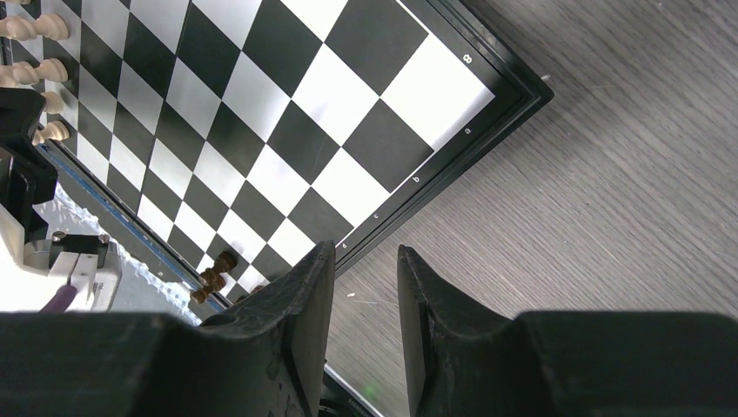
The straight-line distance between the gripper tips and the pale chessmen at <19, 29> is 11.9 inches.
